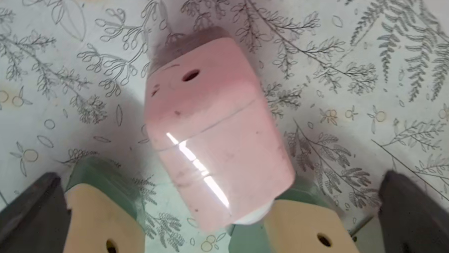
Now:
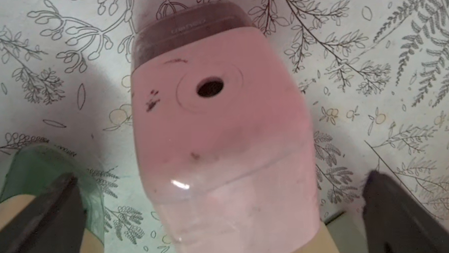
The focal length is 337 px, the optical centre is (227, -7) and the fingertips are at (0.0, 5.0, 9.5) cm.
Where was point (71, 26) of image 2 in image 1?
[107, 60]
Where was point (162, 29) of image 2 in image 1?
[170, 54]
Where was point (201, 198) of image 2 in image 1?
[185, 144]
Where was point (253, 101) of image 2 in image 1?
[215, 76]
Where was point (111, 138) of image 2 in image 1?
[145, 150]
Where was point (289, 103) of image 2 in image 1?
[240, 74]
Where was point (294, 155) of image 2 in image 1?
[247, 109]
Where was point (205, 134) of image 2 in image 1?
[184, 100]
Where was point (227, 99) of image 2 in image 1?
[200, 79]
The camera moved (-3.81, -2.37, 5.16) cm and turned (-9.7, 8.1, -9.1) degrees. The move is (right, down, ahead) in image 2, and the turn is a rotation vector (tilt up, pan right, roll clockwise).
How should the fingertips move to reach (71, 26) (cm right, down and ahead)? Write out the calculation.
Match in image 1: (107, 60)
Lens distortion: small, but non-square pixels can throw off triangulation
Depth: about 14.9 cm
Right of the camera = (x - centre x) * depth / focal length = (71 - 227) * 14.9 / 337 = -6.9 cm
Down from the camera = (y - centre y) * depth / focal length = (26 - (-7)) * 14.9 / 337 = 1.5 cm
Offset = (right, down, depth) - fingertips = (-6.9, 1.5, 14.9) - (0.0, 5.0, 9.5) = (-6.9, -3.5, 5.4) cm
Would closing now pinch that exact spot? no
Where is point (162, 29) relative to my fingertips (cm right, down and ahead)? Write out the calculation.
Match in image 1: (170, 54)
Lens distortion: small
Without the rotation = (170, 54) rotated by (9.7, -8.1, 9.1) degrees = (116, -16)
Disparity in x = 116 - 162 = -46 px
Pixels from centre = 116 - 227 = -111 px
Depth = (focal length * move right - pixels from centre * move ahead) / disparity = (337 * (-3.81) - (-111) * 5.16) / (-46) = (-1283.97 - (-572.76)) / (-46) = -711.21 / (-46) = 15.5 cm
Right of the camera = (x - centre x) * depth / focal length = (162 - 227) * 15.5 / 337 = -3.0 cm
Down from the camera = (y - centre y) * depth / focal length = (29 - (-7)) * 15.5 / 337 = 1.7 cm
Offset = (right, down, depth) - fingertips = (-3.0, 1.7, 15.5) - (0.0, 5.0, 9.5) = (-3.0, -3.3, 6.0) cm
Would closing now pinch that exact spot? no
